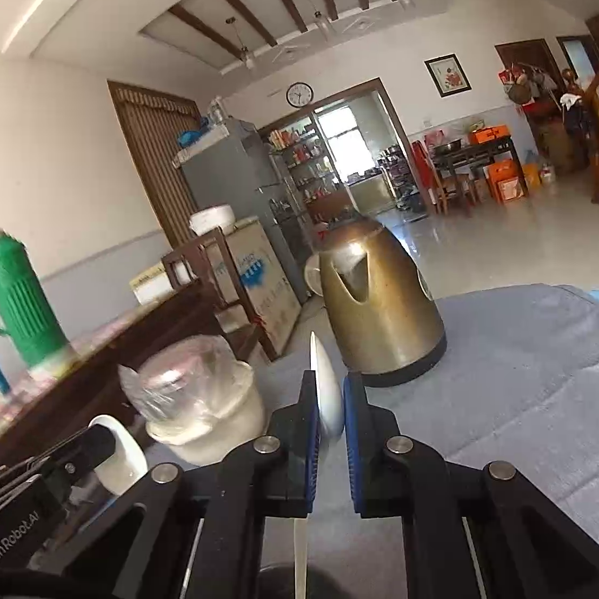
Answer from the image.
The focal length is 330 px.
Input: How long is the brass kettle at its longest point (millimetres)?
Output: My estimate is 222 mm.
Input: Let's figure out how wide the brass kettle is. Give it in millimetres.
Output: 135 mm wide.
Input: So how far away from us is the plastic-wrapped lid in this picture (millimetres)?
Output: About 370 mm.
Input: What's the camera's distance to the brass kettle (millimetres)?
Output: Its depth is about 406 mm.
